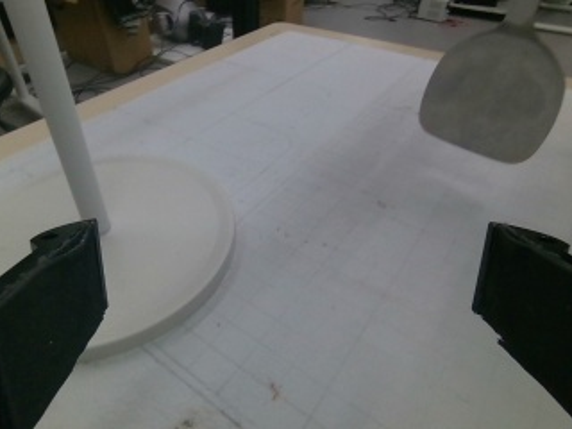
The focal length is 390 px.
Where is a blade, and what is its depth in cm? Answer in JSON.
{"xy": [494, 95], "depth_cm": 27.9}
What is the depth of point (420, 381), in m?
0.219
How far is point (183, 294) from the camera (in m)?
0.252
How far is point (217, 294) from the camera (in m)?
0.265
